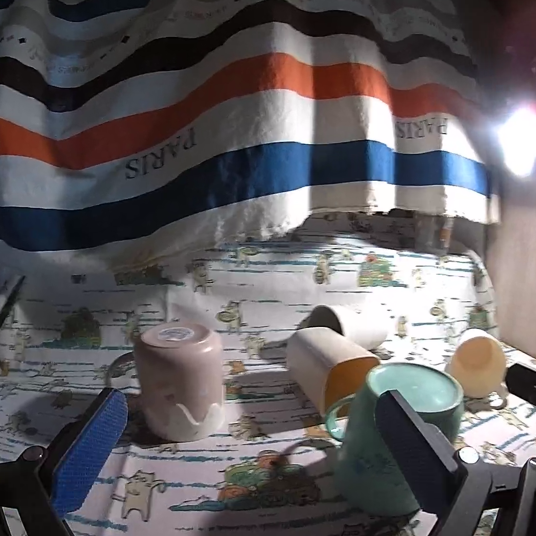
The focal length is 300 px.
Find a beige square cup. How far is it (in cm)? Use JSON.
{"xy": [328, 367], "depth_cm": 26.0}
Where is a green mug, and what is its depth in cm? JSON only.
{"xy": [368, 477], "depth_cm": 15.8}
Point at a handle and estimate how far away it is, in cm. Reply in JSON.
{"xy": [334, 429], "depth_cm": 25.1}
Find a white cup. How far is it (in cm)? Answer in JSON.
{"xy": [366, 328], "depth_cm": 38.8}
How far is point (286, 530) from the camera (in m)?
0.153
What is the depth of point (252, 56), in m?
0.291
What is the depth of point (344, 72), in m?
0.332
